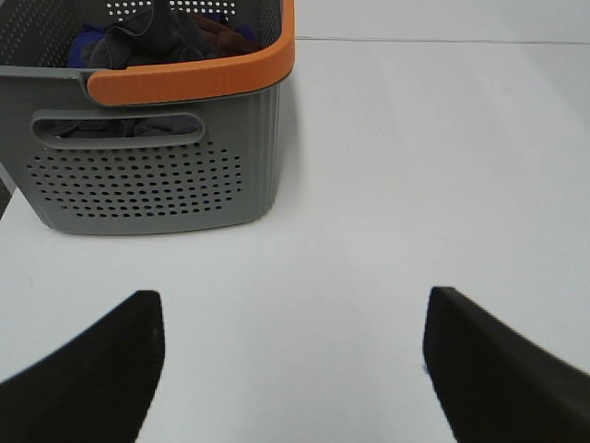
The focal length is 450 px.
Q: Locate the grey perforated basket and estimate the distance from the camera (mm). If it isn't there, say unknown.
A: (139, 180), 380 mm
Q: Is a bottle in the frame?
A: No
